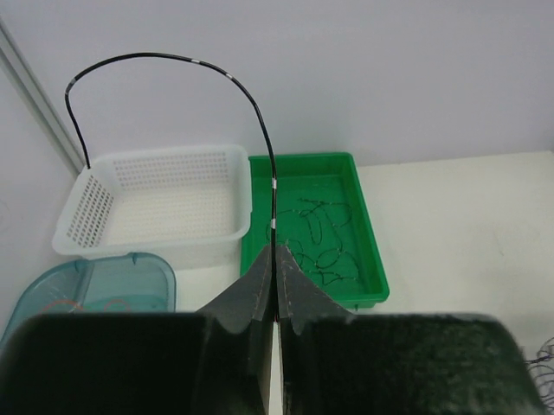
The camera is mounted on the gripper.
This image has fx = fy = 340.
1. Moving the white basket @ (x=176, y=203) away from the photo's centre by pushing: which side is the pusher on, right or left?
right
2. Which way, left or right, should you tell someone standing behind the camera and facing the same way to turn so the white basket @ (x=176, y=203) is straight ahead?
left
